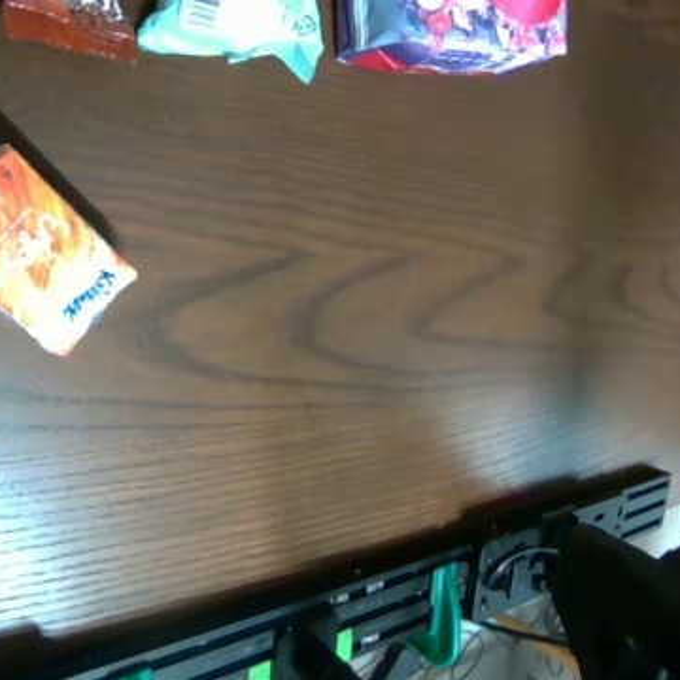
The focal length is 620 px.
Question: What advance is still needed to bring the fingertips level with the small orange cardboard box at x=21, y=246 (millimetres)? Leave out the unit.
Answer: 158

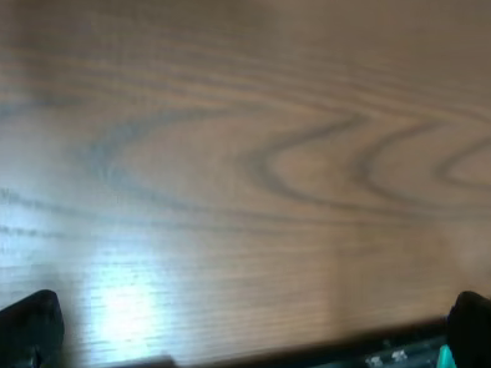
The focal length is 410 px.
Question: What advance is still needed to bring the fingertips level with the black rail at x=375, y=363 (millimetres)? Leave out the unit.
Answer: 184

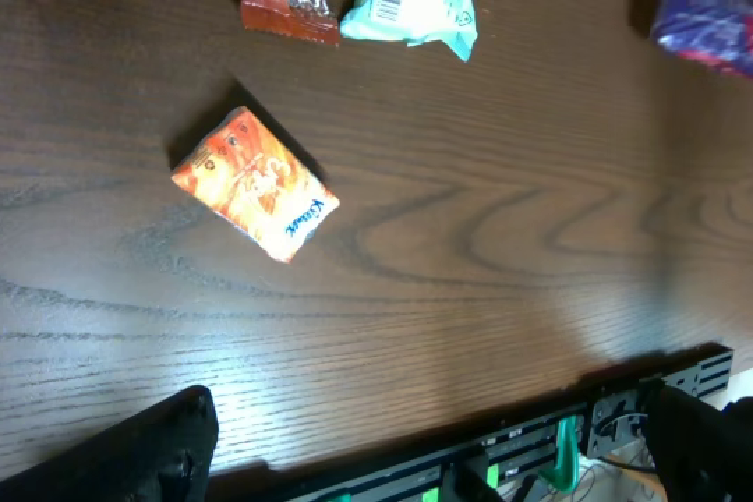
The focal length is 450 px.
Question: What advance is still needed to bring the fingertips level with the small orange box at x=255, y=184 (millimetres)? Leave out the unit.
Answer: 158

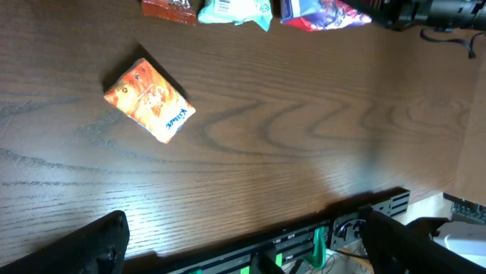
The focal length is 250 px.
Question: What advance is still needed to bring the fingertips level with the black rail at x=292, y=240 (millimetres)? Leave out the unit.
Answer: 227

